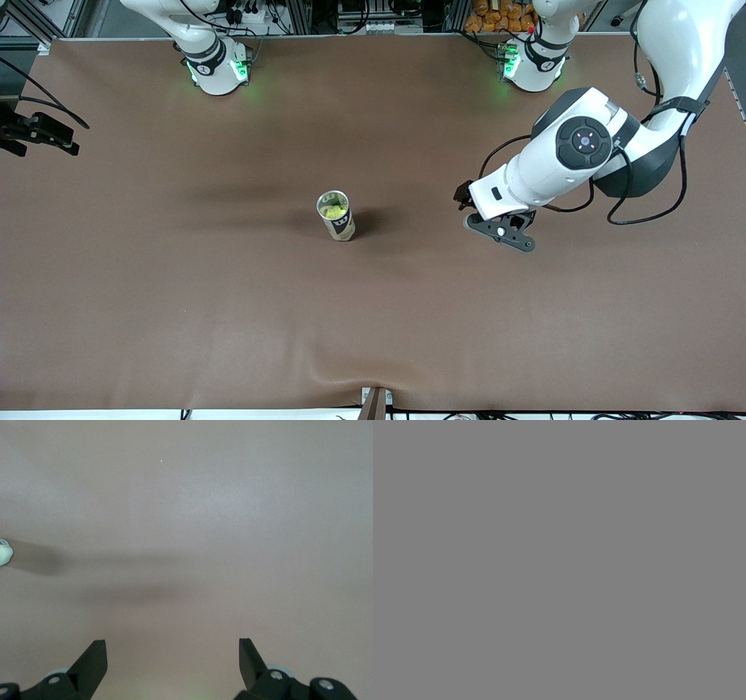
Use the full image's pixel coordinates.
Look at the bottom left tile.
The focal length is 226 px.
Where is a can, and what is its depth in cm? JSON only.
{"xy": [3, 552], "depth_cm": 55.5}
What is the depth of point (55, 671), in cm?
64.4
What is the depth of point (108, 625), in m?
0.623
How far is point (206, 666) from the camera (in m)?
0.646
